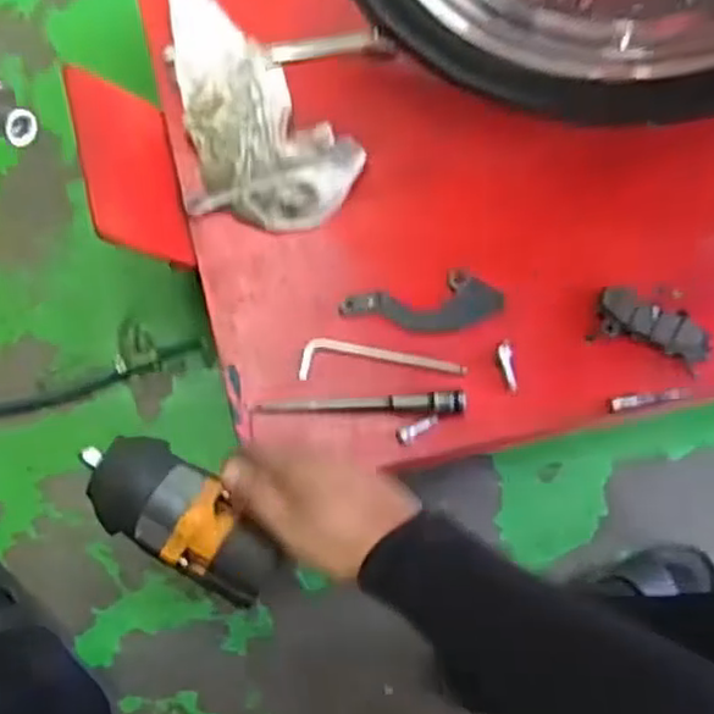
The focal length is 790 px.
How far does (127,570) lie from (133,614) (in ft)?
0.167

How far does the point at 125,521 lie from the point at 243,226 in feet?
1.004

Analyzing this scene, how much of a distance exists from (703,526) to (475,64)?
50.4 cm

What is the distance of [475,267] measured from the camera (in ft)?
2.411

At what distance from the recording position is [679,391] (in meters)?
0.714

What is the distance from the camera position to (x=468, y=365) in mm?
714

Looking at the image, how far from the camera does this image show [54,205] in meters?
0.882

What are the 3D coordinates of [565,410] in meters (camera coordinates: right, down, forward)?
(0.164, 0.053, 0.710)

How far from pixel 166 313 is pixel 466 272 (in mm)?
335

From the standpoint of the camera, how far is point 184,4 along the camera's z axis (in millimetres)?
777

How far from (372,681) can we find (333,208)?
461 mm

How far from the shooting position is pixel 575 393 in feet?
2.345

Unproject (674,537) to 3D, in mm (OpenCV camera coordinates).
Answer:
(308, 193, 861)

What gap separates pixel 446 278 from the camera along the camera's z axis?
28.96 inches

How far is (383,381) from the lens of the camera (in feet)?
2.293

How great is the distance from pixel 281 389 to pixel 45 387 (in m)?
0.311

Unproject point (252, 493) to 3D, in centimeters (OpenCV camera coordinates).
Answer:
(-7.3, 9.4, 52.4)

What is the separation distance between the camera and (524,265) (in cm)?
72.8
